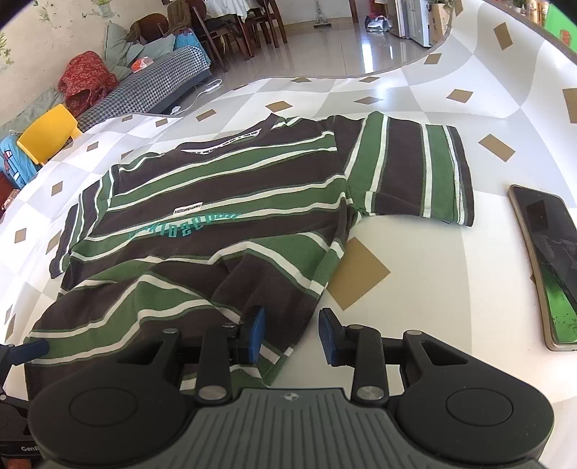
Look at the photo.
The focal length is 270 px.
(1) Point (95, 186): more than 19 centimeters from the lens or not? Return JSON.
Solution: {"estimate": true}
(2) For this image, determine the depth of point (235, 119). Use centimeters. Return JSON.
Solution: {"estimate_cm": 47.0}
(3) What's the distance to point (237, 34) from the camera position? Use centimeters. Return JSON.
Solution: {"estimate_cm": 188.0}
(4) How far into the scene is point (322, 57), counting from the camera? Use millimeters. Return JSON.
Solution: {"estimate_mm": 1720}
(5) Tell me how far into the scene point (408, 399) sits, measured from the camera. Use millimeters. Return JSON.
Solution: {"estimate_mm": 52}
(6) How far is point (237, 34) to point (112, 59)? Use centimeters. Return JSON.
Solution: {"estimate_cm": 117.8}
